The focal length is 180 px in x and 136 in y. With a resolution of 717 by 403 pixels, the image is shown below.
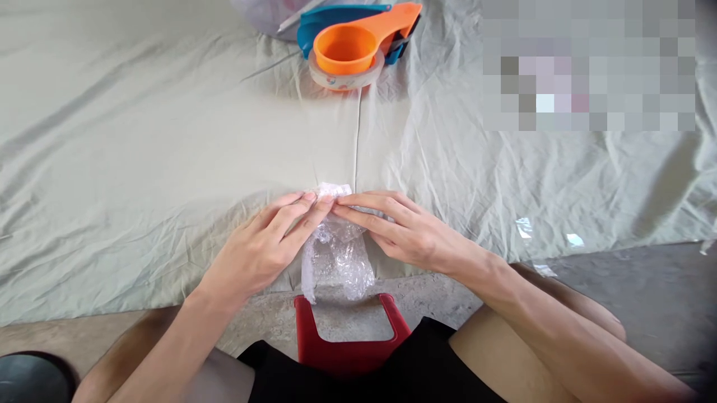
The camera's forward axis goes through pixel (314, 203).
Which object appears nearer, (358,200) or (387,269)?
(358,200)

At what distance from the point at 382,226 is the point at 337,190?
0.068 m

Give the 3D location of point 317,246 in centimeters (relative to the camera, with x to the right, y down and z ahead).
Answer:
(0.4, 7.5, 23.0)

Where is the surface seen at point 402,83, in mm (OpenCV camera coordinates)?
(134, -241, 269)

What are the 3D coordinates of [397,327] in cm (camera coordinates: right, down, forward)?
(24.0, 47.2, 50.3)

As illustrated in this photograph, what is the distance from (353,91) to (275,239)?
300 millimetres

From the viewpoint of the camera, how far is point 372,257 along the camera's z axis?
236mm

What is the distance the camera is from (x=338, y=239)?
0.630 ft

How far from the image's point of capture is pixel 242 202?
0.792 ft

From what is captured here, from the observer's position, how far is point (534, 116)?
0.262 meters

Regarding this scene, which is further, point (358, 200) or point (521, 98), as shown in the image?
point (521, 98)

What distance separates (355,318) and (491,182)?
776 mm

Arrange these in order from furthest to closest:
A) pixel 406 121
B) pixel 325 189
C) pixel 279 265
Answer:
1. pixel 406 121
2. pixel 325 189
3. pixel 279 265

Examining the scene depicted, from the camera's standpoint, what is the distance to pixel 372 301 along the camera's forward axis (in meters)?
0.693

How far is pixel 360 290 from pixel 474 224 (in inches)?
7.73

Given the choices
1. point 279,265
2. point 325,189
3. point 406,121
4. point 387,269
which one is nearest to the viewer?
point 279,265

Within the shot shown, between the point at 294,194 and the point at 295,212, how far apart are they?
0.043 m

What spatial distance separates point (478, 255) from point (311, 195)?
189mm

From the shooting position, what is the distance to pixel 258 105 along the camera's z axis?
0.861 ft

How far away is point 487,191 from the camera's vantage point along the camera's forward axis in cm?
24.7

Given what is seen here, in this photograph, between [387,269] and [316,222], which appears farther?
[387,269]

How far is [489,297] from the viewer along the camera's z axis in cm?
17.7

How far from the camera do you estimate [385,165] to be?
0.819 feet
